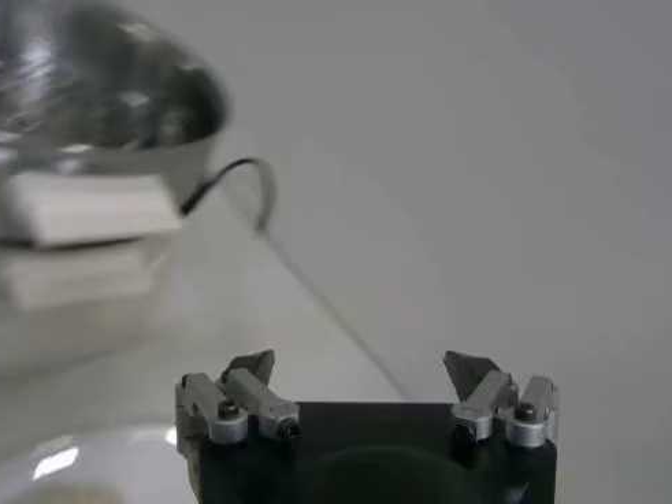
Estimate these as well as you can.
The surface at 378,28 lies at roughly 470 mm from the camera.
The surface at 452,52 sits 462 mm from the camera.
The depth gap between the surface at 552,185 and the farther surface at 393,299 is 68 mm.
Measured point to point, the surface at 619,473 and the surface at 166,474 are 382 mm apart.
The segment joining the surface at 393,299 and the surface at 378,28 has a length of 295 mm.
Relative to the camera, the surface at 353,256 is deeper than the surface at 166,474 by 198 mm.
The camera is separated from the surface at 619,473 by 391 mm.
